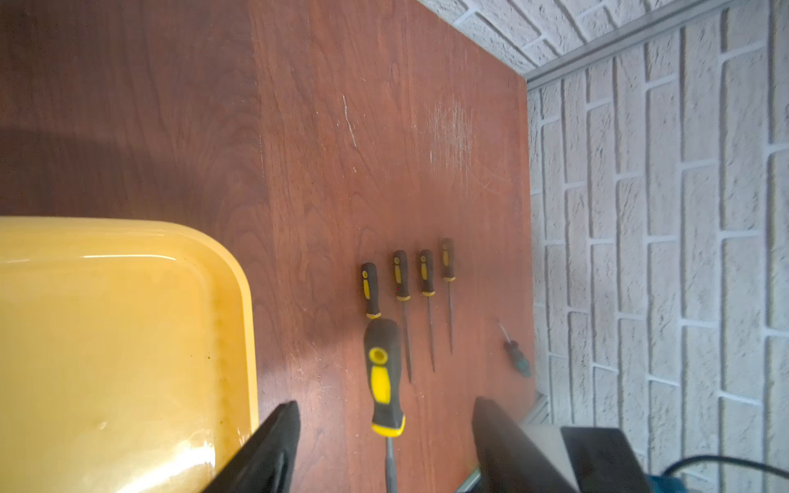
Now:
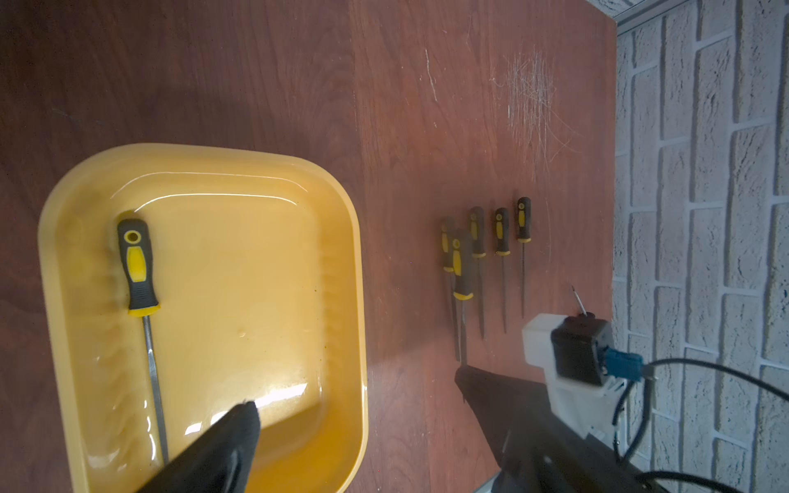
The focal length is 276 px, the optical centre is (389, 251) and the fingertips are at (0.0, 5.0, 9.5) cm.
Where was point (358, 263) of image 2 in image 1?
[248, 334]
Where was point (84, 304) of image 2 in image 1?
out of view
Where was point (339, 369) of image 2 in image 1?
[234, 448]
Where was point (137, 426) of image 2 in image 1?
out of view
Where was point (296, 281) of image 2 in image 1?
[182, 349]
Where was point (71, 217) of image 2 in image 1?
out of view
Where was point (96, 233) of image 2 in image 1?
out of view
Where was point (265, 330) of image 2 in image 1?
[135, 414]
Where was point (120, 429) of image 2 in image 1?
out of view
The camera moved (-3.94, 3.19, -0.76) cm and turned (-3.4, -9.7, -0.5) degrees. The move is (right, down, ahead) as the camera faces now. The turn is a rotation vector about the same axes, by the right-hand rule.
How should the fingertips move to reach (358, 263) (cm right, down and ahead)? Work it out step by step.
Same point in image 1: (248, 334)
Lens distortion: small
Without the rotation = (248, 334) rotated by (3.4, 9.7, 0.5) degrees = (304, 311)
Shift in x = 304 - 358 = -54 px
Pixels from centre = 304 - 389 = -85 px
Depth = (focal length × move right - pixels from centre × move ahead) / shift = (276 × (-3.94) - (-85) × (-0.76)) / (-54) = (-1087.44 - 64.6) / (-54) = -1152.04 / (-54) = 21.3 cm
Right of the camera = (x - centre x) × depth / focal length = (358 - 389) × 21.3 / 276 = -2.4 cm
Down from the camera = (y - centre y) × depth / focal length = (263 - 251) × 21.3 / 276 = 0.9 cm
From the fingertips = (right, down, depth) - fingertips = (-2.4, 0.9, 21.3) - (0.0, 5.0, 9.5) = (-2.4, -4.1, 11.8) cm
Would closing now pinch that exact spot? no
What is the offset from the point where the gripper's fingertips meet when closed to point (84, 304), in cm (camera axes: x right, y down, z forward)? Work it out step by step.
Same point in image 1: out of view, so can't triangulate
Estimated depth ≈ 15.5 cm
Right of the camera ≈ -17.2 cm
Down from the camera ≈ 2.8 cm
From the fingertips = (right, down, depth) - fingertips = (-17.2, 2.8, 15.5) - (0.0, 5.0, 9.5) = (-17.2, -2.2, 6.0) cm
Would closing now pinch that exact spot? no
